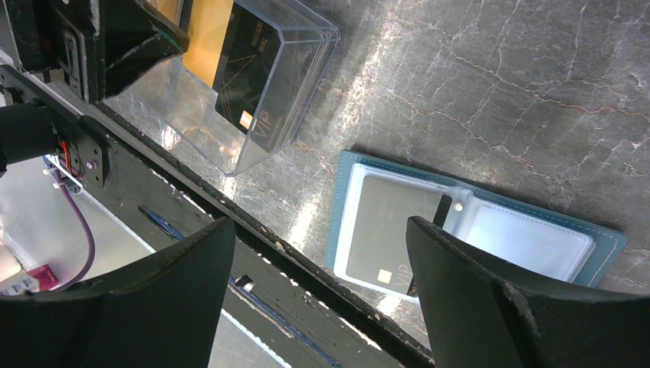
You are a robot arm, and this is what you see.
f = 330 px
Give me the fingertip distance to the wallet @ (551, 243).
4.9 inches
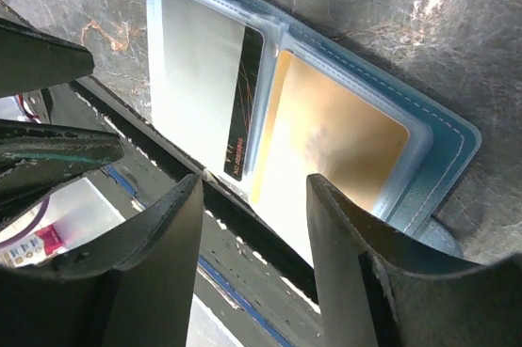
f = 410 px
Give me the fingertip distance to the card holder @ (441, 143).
2.5 inches
